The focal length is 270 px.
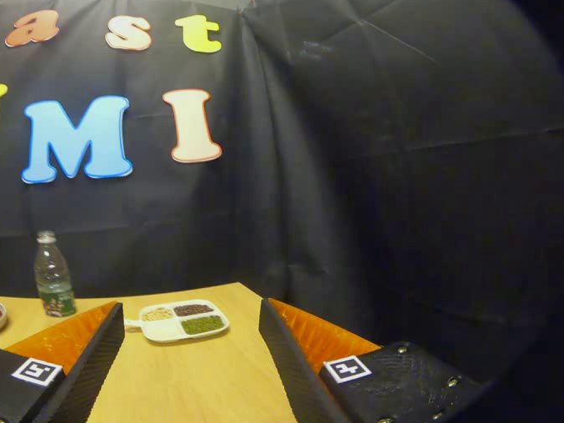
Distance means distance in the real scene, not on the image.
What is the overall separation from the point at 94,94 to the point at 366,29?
2.809ft

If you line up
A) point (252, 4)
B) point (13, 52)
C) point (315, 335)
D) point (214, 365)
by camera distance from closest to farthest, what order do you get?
point (315, 335), point (214, 365), point (13, 52), point (252, 4)

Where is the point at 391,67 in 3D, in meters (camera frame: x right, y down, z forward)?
(0.315, -0.399, 0.569)

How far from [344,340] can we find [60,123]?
89.2cm

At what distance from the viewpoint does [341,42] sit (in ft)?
2.11

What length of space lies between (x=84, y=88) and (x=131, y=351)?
85.3cm

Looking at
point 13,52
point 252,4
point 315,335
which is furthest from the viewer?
point 252,4

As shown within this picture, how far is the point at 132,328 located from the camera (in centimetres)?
38.9

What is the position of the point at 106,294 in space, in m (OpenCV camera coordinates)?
(-0.494, 0.296, 0.649)

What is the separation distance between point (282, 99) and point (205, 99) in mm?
263

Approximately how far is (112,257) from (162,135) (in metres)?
0.46

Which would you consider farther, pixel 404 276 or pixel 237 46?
pixel 237 46

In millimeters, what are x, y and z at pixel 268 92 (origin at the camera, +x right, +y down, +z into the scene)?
(-22, -468, 871)

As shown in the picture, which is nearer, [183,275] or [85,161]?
[85,161]

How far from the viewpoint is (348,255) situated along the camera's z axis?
31.44 inches

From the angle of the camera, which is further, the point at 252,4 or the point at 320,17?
the point at 252,4

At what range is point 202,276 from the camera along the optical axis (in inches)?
32.24

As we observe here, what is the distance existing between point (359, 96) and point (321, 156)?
0.24 metres

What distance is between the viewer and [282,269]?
0.90 meters

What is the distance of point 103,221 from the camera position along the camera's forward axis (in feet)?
2.14

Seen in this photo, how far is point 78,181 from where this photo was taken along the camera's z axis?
24.02 inches

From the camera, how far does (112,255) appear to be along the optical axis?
0.66 meters

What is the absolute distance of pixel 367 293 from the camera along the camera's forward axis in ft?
2.48
